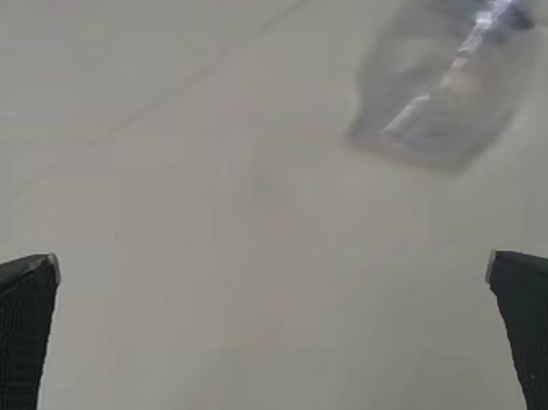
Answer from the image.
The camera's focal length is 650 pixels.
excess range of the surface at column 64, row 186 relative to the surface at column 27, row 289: 22.1 cm
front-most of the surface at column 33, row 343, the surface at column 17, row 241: The surface at column 33, row 343
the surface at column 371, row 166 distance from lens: 30.0 cm
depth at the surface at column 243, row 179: 30.0 cm
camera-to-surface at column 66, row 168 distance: 32.1 cm
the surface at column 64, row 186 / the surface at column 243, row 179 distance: 8.7 cm
